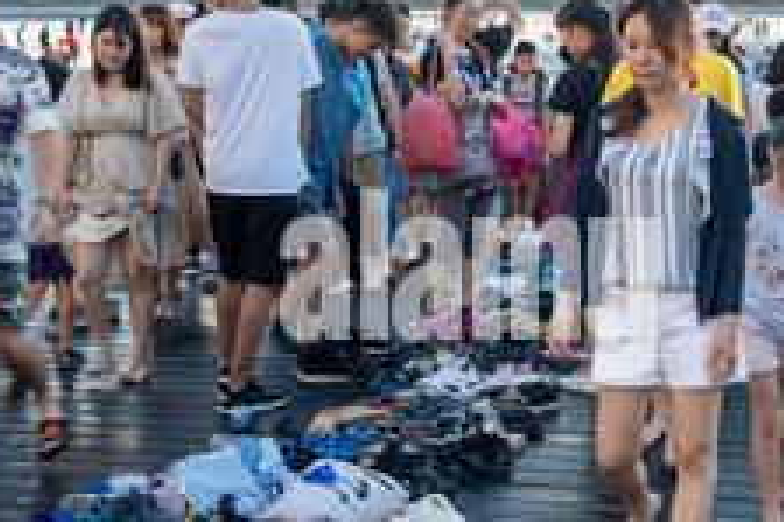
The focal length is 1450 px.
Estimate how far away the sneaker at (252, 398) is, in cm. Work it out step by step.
Edges: (217, 399), (287, 397)
Actual size across the view: about 33.3 cm
Size in the image = sqrt((287 - 217)^2 + (399 - 397)^2) = 70 px
Distance from the camera = focal length * actual size / size in the image = 1450 * 33.3 / 70 = 689.8 cm
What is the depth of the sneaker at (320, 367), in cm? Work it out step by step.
Edges: (295, 364), (352, 364)
Actual size across the view: about 29.9 cm
Size in the image = 352 - 295 = 57 px
Distance from the camera = focal length * actual size / size in the image = 1450 * 29.9 / 57 = 760.6 cm
